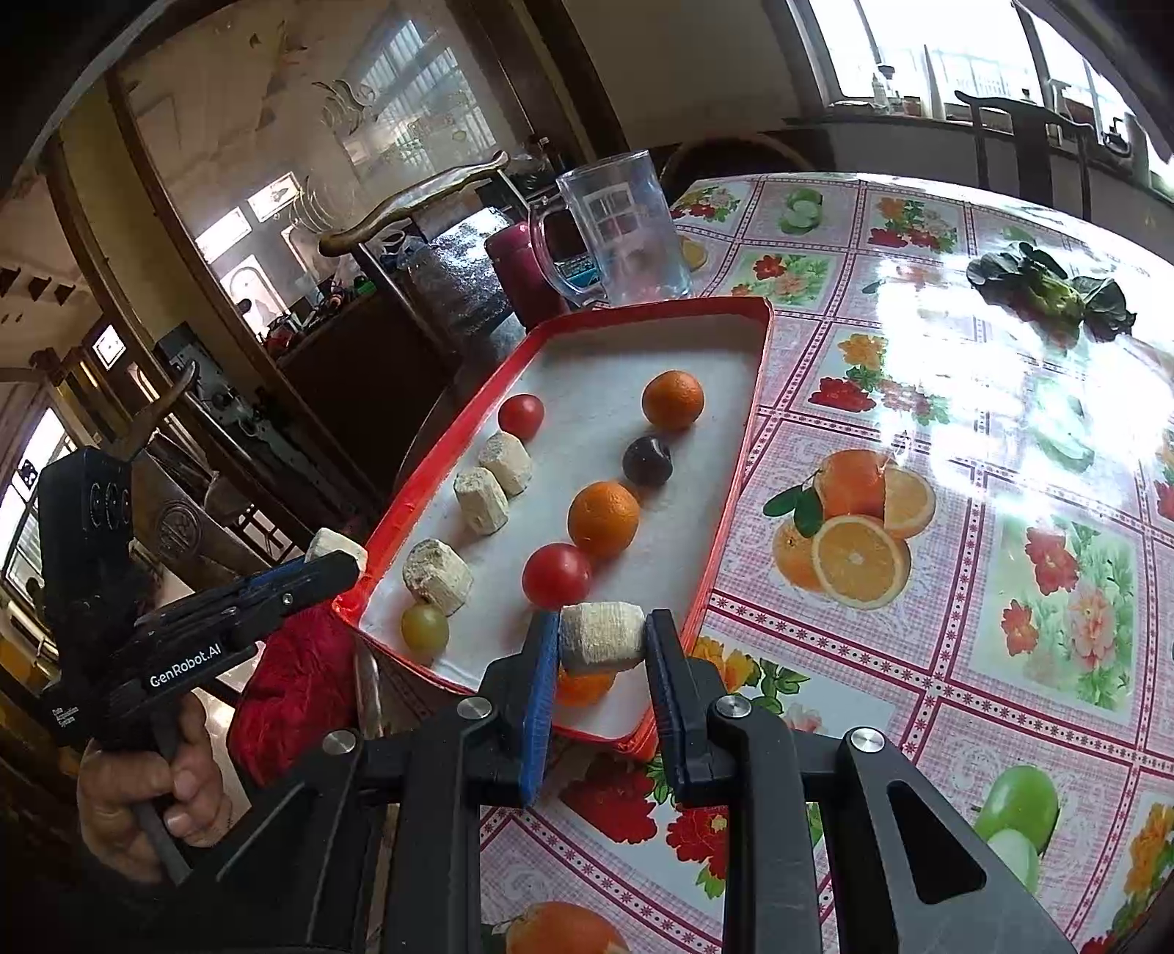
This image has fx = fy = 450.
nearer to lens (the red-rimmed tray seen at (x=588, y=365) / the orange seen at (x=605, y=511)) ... The orange.
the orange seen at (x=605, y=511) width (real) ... 3 cm.
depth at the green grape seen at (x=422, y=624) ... 21 cm.
